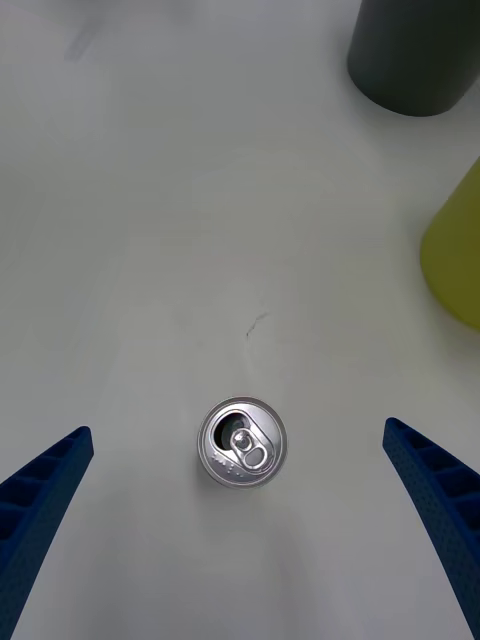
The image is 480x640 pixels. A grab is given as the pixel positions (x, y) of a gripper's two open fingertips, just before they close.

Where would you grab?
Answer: [[210, 393], [265, 500]]

